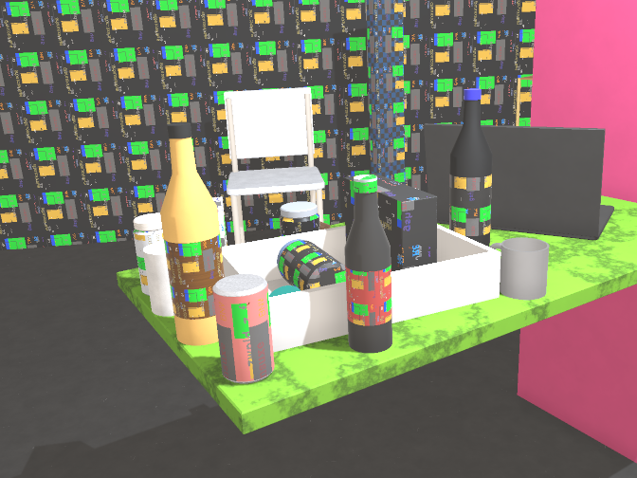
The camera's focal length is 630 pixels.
Input: The spot at pixel <559, 201> closer than 51 centimeters to the lens? Return a boolean.
Output: False
Input: How far back from the jar at <308, 266> is the spot at pixel <371, 69> along the optical axis? Report lengths in cm. A rough figure will do. Digits only.
Output: 178
Input: Depth estimate for the can at <244, 327>, please. Report lengths in cm. A rough figure will do. Digits only.
Output: 75
Input: If you measured straight from the bottle at <191, 243> to the jar at <308, 266> with a ruler, what would you get? Report lengths in cm. A rough figure will do. Digits only.
Output: 19
Input: How far does the bottle at <191, 243> lie from the point of view of this shot? Report lengths in cm. A rough figure will do. Digits only.
Output: 84
Input: Looking at this photo, is the spot at pixel <614, 452> or the spot at pixel <466, 189> farther from where the picture was taken?
Output: spot at pixel <614, 452>
Input: Pick the farther one: the spot at pixel <299, 231> or the spot at pixel <597, 307>.
Output: spot at pixel <597, 307>
